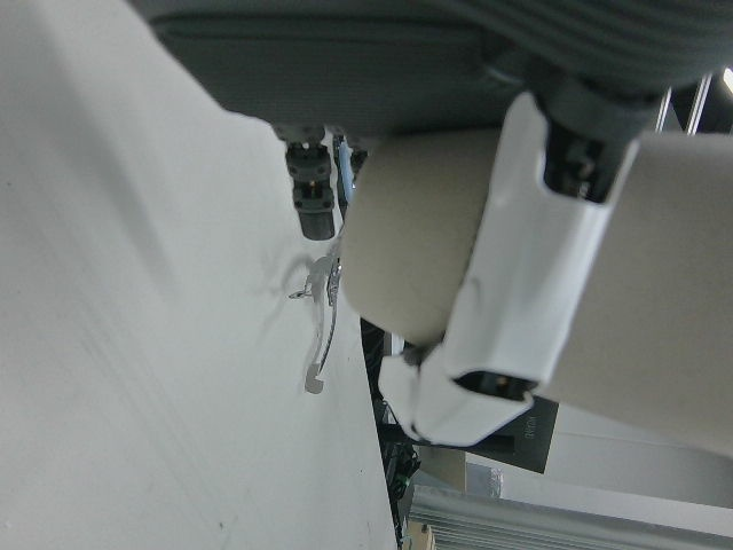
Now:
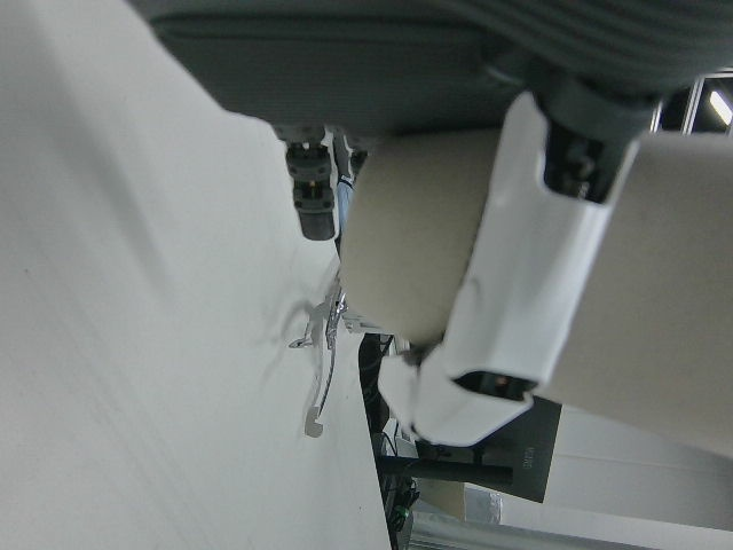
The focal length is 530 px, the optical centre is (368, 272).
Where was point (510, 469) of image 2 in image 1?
[511, 437]
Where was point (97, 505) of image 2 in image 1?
[89, 437]
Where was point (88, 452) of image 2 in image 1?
[79, 381]
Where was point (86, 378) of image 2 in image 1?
[76, 304]
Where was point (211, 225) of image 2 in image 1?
[207, 162]
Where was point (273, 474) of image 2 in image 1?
[272, 427]
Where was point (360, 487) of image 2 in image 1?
[361, 450]
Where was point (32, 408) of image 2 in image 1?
[18, 328]
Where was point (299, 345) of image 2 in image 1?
[299, 296]
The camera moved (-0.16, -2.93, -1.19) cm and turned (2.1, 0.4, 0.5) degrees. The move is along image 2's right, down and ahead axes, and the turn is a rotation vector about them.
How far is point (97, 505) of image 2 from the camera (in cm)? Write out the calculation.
Same point in image 1: (89, 437)
Lens distortion: small
With the camera's turn undone = (89, 437) rotated by (-2.1, -0.4, -0.5) degrees = (82, 462)
Shift in y = 462 − 505 = -43 px
Pixels from centre = 462 − 272 = 190 px
Depth = (focal length × move down − pixels from centre × move ahead) / shift = (530 × (-2.93) − 190 × (-1.19)) / (-43) = (-1552.9 − (-226.1)) / (-43) = -1326.8 / (-43) = 30.9 cm
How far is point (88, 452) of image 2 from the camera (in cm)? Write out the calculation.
Same point in image 1: (79, 381)
Lens distortion: small
With the camera's turn undone = (79, 381) rotated by (-2.1, -0.4, -0.5) degrees = (73, 404)
Shift in y = 404 − 452 = -48 px
Pixels from centre = 404 − 272 = 132 px
Depth = (focal length × move down − pixels from centre × move ahead) / shift = (530 × (-2.93) − 132 × (-1.19)) / (-48) = (-1552.9 − (-157.08)) / (-48) = -1395.82 / (-48) = 29.1 cm
